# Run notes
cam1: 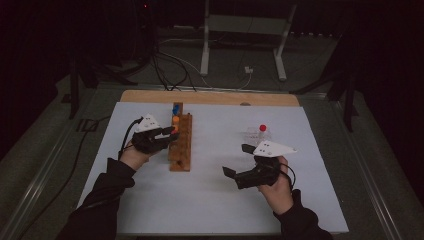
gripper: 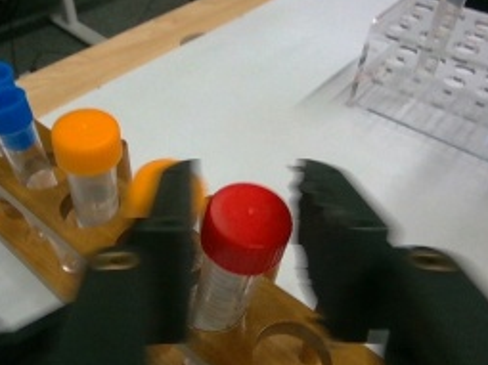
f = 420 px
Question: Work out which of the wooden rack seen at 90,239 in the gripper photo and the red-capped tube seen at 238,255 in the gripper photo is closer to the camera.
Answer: The red-capped tube.

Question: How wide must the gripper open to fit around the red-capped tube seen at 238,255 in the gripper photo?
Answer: 16 mm.

